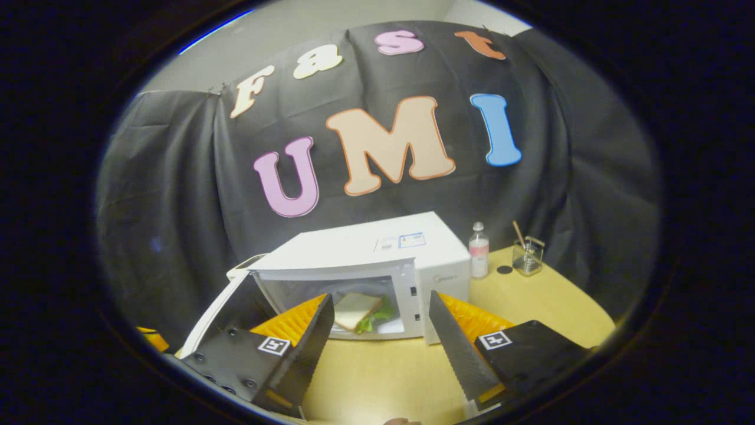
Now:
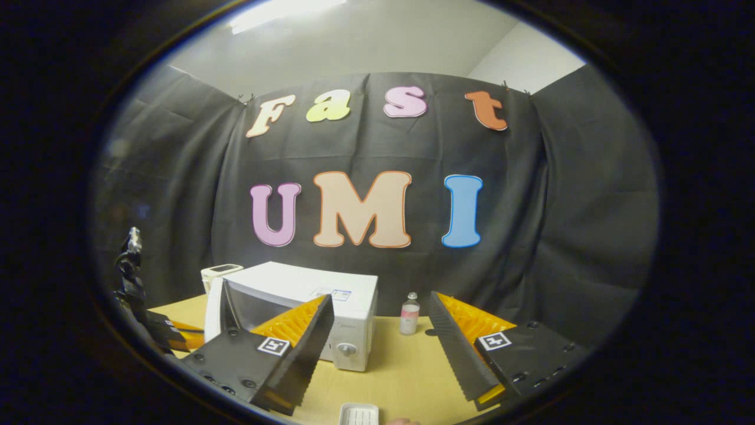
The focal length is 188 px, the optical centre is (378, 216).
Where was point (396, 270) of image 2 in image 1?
[450, 201]
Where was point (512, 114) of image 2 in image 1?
[505, 49]
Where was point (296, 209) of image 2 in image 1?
[314, 164]
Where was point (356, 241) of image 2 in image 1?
[395, 178]
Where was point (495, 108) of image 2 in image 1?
[488, 43]
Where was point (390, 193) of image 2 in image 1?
[418, 118]
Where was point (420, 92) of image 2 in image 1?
[410, 33]
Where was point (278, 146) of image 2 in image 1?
[271, 111]
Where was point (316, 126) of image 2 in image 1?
[309, 80]
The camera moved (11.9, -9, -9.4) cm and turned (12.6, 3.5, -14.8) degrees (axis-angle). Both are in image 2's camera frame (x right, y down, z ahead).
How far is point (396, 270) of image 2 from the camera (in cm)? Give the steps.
In image 1: (450, 201)
Lens distortion: too large to triangulate
Estimated depth ≈ 66.0 cm
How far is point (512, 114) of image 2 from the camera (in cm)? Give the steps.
In image 1: (505, 49)
Lens distortion: too large to triangulate
Estimated depth ≈ 60.6 cm
